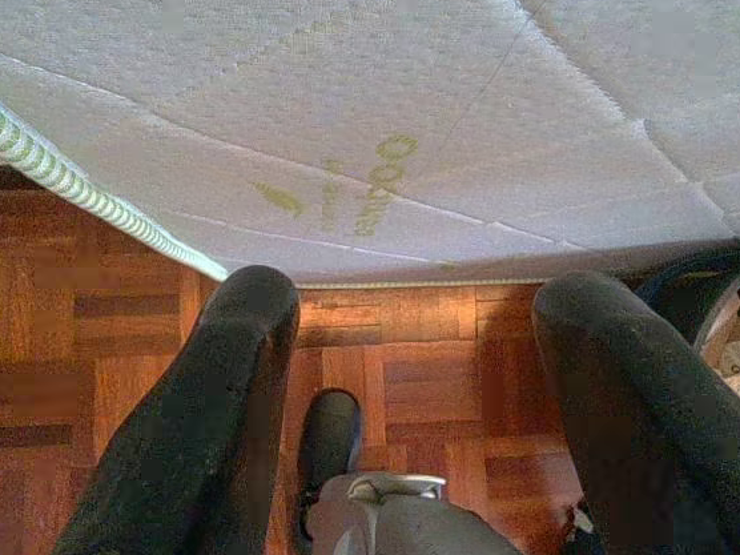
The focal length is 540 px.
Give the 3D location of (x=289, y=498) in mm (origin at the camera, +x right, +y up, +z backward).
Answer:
(-96, -264, -648)

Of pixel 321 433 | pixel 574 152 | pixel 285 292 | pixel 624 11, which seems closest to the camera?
pixel 285 292

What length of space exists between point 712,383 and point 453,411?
0.630 m

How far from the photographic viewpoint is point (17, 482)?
2.061 feet

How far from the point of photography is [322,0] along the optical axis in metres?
0.111

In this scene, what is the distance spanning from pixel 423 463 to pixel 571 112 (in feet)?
1.894

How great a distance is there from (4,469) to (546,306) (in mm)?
729

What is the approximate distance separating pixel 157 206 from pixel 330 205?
86 millimetres

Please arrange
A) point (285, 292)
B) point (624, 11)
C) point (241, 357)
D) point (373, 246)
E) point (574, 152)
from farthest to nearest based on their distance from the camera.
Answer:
point (373, 246), point (574, 152), point (624, 11), point (285, 292), point (241, 357)

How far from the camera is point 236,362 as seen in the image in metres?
0.071

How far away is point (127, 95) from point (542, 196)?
0.188 m

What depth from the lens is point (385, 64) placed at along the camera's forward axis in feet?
0.444

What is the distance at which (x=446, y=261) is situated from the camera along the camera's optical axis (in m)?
0.495

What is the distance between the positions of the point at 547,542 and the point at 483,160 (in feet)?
2.059

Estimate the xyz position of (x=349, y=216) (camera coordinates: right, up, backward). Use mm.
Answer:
(-12, 33, -296)

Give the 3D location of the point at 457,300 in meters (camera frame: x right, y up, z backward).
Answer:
(0.110, -0.029, -0.683)

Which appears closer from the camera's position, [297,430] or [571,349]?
[571,349]

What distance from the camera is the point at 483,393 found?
68.2cm

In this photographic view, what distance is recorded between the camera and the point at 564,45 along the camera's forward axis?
0.127 metres

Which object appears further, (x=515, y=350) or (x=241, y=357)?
(x=515, y=350)

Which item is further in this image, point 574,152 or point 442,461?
point 442,461

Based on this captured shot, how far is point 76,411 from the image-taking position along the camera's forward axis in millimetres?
637

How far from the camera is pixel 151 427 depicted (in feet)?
0.204
